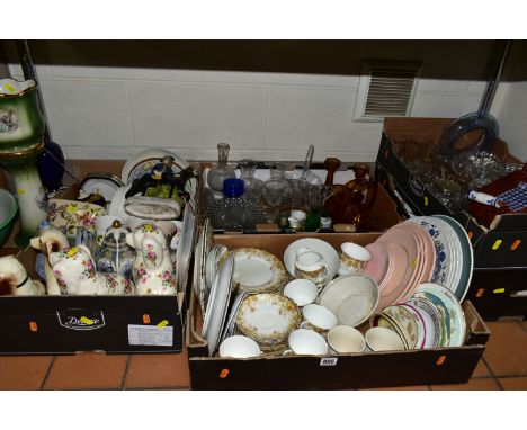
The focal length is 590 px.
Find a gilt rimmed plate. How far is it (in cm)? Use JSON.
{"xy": [217, 305], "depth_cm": 118.3}
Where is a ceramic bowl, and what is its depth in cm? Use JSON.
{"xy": [350, 298], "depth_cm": 137.0}
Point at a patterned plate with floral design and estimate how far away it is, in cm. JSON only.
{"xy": [268, 317], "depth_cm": 132.0}
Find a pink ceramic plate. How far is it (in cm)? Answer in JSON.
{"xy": [411, 262], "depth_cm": 135.4}
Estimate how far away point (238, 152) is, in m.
1.81
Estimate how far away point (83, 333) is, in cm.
125.0
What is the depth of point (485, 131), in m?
1.68
